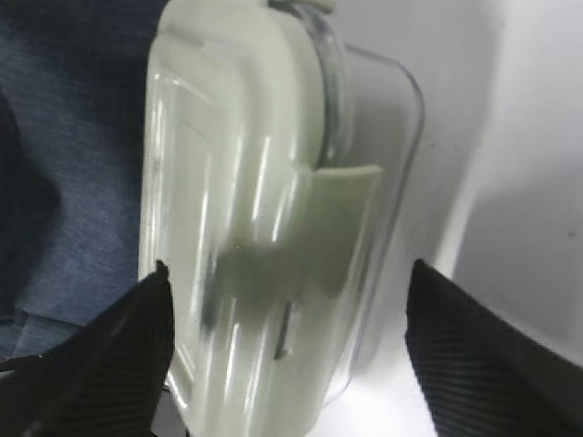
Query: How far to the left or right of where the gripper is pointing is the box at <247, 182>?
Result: Left 10 millimetres
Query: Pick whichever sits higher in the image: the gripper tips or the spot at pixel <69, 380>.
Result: The gripper tips
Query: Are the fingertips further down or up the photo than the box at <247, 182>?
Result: Down
